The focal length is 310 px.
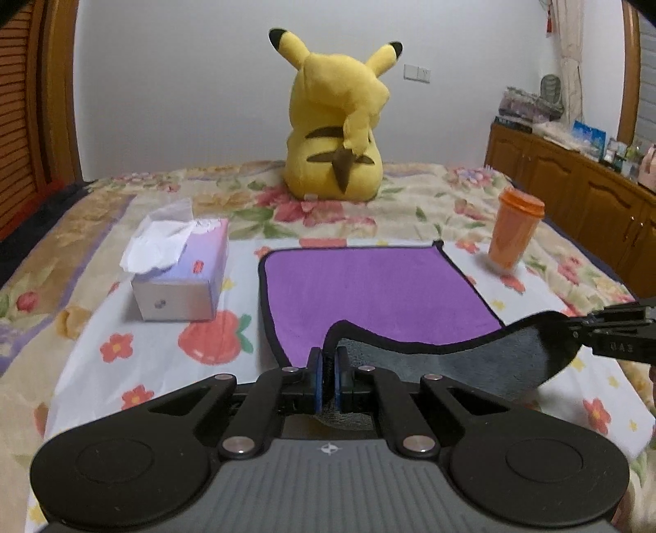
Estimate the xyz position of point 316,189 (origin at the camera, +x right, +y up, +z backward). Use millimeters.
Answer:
(-36, 214, -665)

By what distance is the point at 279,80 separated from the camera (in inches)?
52.62

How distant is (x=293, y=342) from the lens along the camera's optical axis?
0.998 feet

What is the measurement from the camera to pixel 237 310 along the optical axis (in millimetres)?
341

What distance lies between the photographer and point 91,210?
1.731 feet

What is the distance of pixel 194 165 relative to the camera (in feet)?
4.946

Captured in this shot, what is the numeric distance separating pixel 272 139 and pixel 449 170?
0.996 metres

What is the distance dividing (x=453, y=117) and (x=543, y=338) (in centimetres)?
185.4

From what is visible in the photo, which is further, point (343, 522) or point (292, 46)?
point (292, 46)

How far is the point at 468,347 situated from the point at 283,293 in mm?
225

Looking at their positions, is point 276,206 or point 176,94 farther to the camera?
point 176,94

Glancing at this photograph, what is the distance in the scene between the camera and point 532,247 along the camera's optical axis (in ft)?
2.019

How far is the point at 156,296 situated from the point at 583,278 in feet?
2.679

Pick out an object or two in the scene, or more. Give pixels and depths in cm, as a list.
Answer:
- grey underside [472,365]: 22.3 cm
- tissue box [181,271]: 29.3 cm
- orange lidded cup [515,234]: 42.3 cm
- purple towel [369,291]: 39.0 cm
- yellow plush toy [336,123]: 61.6 cm

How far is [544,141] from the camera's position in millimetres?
1247

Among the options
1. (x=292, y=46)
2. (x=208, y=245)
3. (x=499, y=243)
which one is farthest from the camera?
(x=292, y=46)

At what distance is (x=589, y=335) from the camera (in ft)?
0.671

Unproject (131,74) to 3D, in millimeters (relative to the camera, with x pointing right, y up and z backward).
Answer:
(-1090, 1141, -1082)
